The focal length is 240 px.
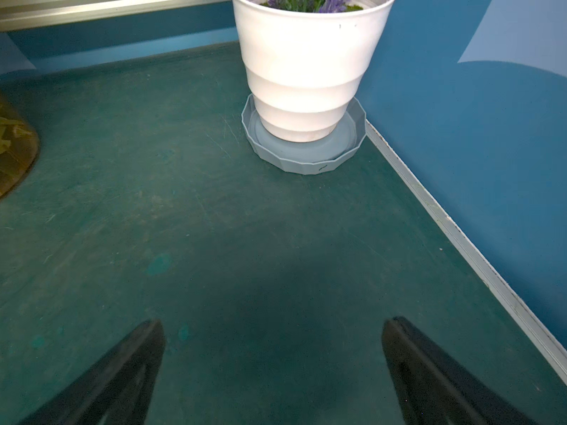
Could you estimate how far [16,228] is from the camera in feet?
0.637

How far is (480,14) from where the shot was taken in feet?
0.719

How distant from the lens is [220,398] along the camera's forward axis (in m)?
0.152

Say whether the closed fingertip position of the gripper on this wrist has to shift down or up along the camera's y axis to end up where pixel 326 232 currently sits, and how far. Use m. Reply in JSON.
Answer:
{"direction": "up", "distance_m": 0.031}

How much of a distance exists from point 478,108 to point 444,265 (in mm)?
145

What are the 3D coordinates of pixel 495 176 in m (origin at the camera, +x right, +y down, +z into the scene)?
(0.201, -0.033, 0.242)

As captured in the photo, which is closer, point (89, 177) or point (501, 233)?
point (89, 177)

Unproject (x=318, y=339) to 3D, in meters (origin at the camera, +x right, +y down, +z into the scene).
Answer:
(0.024, 0.085, 0.176)

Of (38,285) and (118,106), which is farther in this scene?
(118,106)

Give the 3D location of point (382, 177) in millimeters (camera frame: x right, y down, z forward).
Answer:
(105, -36, 263)

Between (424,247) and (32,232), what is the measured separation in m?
0.348

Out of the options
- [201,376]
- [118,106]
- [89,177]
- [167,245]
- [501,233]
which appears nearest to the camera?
[201,376]

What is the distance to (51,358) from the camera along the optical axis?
0.498 ft

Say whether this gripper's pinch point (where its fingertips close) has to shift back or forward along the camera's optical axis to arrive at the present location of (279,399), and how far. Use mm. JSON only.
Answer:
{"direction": "forward", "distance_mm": 60}

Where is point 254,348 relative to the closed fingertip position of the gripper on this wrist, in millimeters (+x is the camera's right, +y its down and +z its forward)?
(-19, 40, 73)

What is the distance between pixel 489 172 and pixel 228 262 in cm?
26.1

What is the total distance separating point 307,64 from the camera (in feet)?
0.605

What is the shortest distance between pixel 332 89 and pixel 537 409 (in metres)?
0.252

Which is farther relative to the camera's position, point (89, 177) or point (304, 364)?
point (89, 177)

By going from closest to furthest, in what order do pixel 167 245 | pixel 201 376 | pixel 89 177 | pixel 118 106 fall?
pixel 201 376
pixel 167 245
pixel 89 177
pixel 118 106

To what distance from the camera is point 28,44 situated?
290mm

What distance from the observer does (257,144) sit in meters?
0.242

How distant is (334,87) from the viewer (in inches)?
8.11

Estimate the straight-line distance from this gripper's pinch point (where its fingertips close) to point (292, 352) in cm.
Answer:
8.6

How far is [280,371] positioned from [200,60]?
1.301 feet

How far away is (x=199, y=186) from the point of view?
236mm

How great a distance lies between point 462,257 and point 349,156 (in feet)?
0.436
